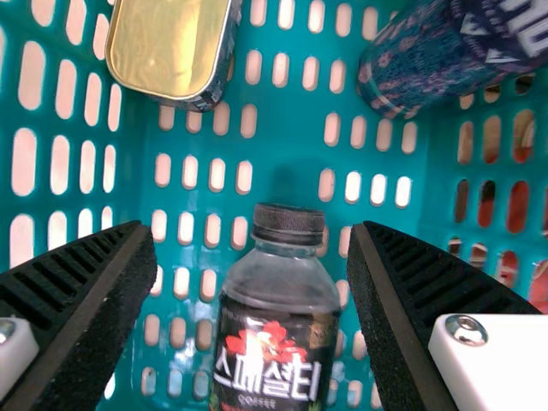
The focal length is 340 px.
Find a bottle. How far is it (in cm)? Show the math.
Pixel: (280, 306)
Edges: (220, 305), (338, 317)
Apparent span = √((338 - 220)² + (317 - 305)²) = 119 px
Actual span ≈ 6.0 cm
Distance from the camera = focal length × actual span / apparent span = 340 × 6.0 / 119 = 17.1 cm
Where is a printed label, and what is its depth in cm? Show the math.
Pixel: (275, 355)
Edges: (215, 353), (330, 368)
Apparent span = √((330 - 215)² + (368 - 353)²) = 116 px
Actual span ≈ 5.9 cm
Distance from the camera = focal length × actual span / apparent span = 340 × 5.9 / 116 = 17.3 cm
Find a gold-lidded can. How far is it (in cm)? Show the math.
Pixel: (169, 47)
Edges: (108, 31), (230, 58)
Apparent span = √((230 - 108)² + (58 - 31)²) = 125 px
Actual span ≈ 6.2 cm
Distance from the camera = focal length × actual span / apparent span = 340 × 6.2 / 125 = 16.9 cm
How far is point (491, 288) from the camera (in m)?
0.082
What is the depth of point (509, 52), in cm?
10.9
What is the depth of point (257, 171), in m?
0.221
